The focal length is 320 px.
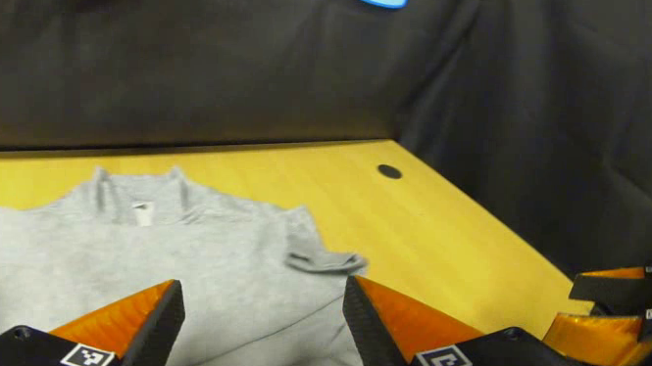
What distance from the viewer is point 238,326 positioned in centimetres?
26.2

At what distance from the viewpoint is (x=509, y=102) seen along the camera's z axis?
714mm

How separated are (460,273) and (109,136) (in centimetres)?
57.4

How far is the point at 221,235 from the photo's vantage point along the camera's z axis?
0.356 m

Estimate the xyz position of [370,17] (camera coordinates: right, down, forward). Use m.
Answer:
(0.093, -0.334, 0.490)

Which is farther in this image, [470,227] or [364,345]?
[470,227]

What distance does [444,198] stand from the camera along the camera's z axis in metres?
0.615

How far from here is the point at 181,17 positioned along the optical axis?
0.333 meters

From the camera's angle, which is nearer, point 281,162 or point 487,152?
point 281,162

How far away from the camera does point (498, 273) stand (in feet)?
1.450

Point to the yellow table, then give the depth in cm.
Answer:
(475,253), 47.3 cm

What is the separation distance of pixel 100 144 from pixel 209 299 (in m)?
0.318

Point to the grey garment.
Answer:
(191, 272)

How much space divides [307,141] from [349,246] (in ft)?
0.941

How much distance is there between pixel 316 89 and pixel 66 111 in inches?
16.30

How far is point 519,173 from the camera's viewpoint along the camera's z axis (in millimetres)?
745

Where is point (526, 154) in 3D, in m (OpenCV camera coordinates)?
(0.543, -0.069, 0.718)

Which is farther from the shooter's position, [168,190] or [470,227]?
[470,227]

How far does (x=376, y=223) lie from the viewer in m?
0.478
